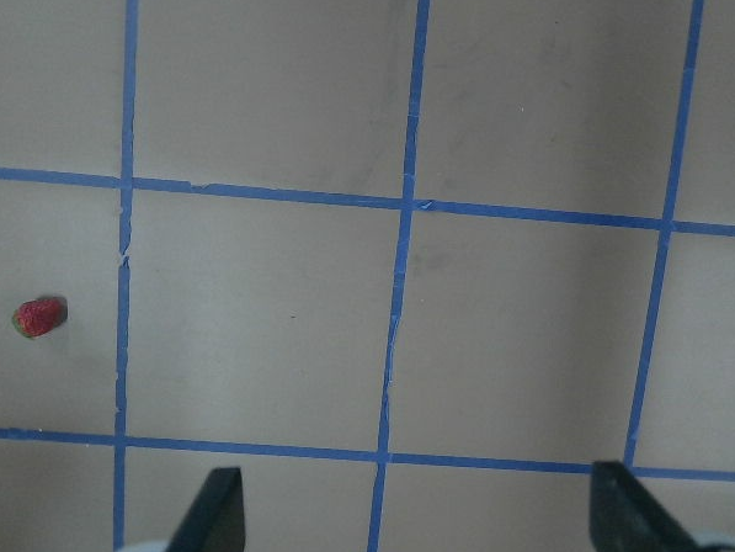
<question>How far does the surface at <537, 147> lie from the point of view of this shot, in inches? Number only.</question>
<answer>19.7</answer>
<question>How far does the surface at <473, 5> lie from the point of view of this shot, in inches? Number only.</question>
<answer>18.9</answer>
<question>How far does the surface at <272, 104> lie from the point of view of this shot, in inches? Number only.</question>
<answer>19.2</answer>
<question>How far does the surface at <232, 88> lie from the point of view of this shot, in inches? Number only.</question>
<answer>19.0</answer>
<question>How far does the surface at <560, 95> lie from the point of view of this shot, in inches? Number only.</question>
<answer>19.5</answer>
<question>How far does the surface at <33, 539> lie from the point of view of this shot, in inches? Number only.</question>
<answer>21.3</answer>
